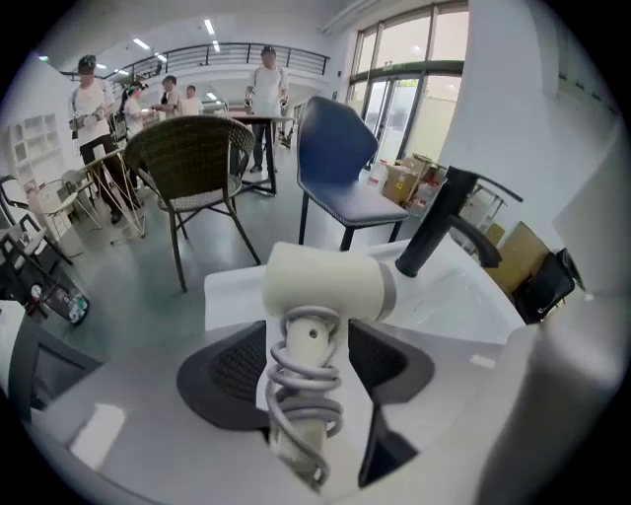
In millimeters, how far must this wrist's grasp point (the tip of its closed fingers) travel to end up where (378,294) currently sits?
48

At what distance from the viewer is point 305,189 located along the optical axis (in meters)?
0.61

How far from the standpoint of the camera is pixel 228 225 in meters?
1.03

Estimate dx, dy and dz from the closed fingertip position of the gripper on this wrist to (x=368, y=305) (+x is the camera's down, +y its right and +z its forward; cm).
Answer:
(-0.9, 3.6, 0.1)

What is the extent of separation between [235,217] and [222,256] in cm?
33.4

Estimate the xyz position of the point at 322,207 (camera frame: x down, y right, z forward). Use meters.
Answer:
(-0.149, 0.036, 0.513)

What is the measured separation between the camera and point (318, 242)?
1.05 metres

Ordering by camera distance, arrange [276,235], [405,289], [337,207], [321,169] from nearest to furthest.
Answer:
[405,289]
[337,207]
[321,169]
[276,235]

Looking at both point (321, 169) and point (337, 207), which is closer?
point (337, 207)

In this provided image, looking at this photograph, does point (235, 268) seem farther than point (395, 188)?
No

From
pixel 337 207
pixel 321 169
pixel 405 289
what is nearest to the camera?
pixel 405 289

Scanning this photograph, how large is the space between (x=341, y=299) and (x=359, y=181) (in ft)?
2.74

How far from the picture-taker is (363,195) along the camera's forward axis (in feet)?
2.05

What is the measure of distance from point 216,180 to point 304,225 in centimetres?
44.5

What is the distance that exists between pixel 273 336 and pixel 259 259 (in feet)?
2.48

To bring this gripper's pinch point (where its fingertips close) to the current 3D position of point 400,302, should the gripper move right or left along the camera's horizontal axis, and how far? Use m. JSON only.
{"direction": "right", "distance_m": 0.126}

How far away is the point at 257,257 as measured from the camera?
30.59 inches

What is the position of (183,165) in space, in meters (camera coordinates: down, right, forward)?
(-0.268, -0.407, 0.346)

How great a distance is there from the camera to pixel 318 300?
0.11 m

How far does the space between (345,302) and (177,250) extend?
2.375 ft

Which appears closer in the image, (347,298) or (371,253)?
(347,298)

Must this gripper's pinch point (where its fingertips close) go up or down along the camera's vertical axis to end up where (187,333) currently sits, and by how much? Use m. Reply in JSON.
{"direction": "down", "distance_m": 0.299}

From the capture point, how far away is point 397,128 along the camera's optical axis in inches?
96.05

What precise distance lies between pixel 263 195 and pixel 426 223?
5.108ft

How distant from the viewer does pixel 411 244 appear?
0.21 metres

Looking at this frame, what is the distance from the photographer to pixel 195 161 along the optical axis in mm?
361

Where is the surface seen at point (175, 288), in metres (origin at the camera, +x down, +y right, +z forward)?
(0.200, -0.703, 0.597)
